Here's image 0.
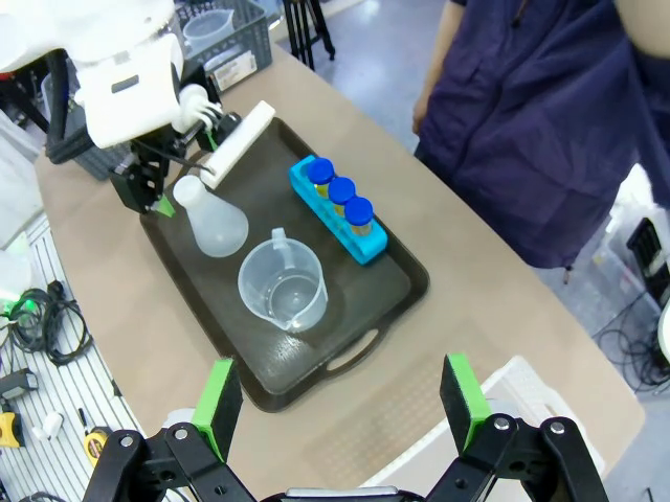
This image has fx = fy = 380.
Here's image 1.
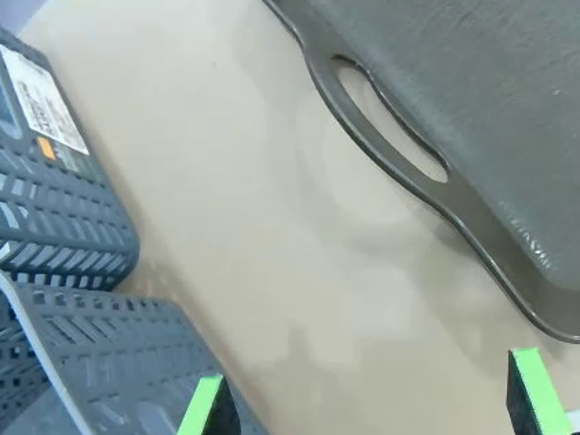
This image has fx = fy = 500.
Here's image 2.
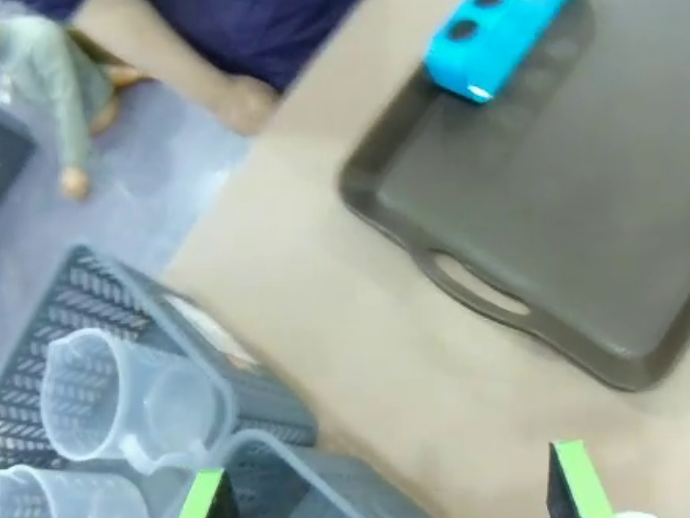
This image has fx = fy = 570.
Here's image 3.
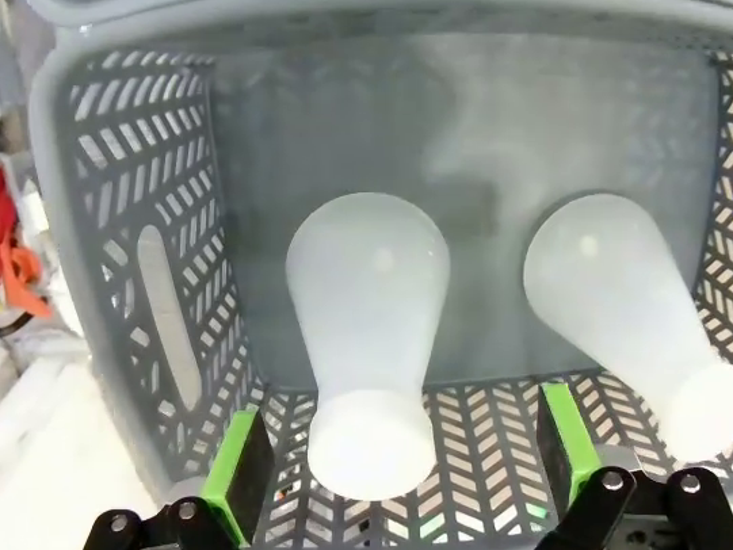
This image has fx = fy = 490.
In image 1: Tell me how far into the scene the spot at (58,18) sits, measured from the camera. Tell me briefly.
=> Somewhere near 13.4 inches.
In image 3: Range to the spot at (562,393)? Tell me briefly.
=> Around 5.0 inches.
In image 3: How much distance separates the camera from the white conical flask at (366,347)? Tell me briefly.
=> Depth: 6.5 inches.
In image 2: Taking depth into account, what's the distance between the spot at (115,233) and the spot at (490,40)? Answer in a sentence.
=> It comes to 72.1 inches.
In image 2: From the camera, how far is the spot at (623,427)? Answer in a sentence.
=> It's 13.0 inches away.
